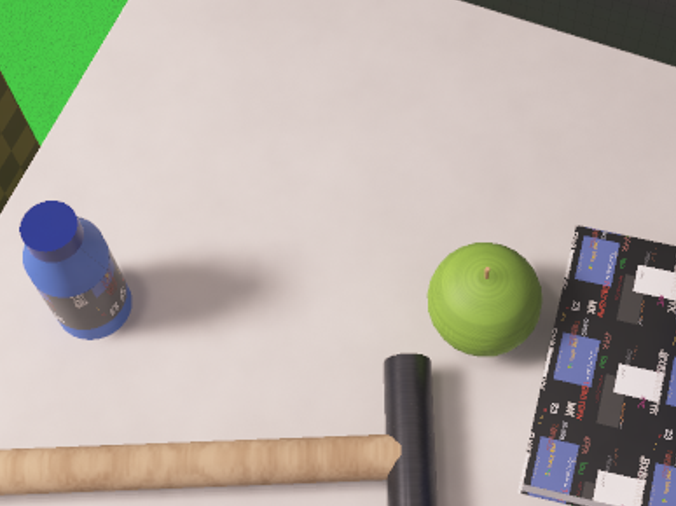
What's the z-distance of the hammer located at (231, 464) from the camera?

697mm

How far does pixel (245, 9) lie from the point of view of this shot?

860mm

Give the depth of the bottle located at (74, 271) relative to the camera.

694mm

Checking: how far is the book located at (641, 438) from my camera right now?

693mm

depth of pixel (103, 116)

830mm

Pixel (591, 398) is less than 300mm from camera, true?

no

Determine whether pixel (32, 178) or pixel (531, 287) is closer to the camera.

pixel (531, 287)

From the viewpoint of this shot, is pixel (95, 290) under 300mm away?

no

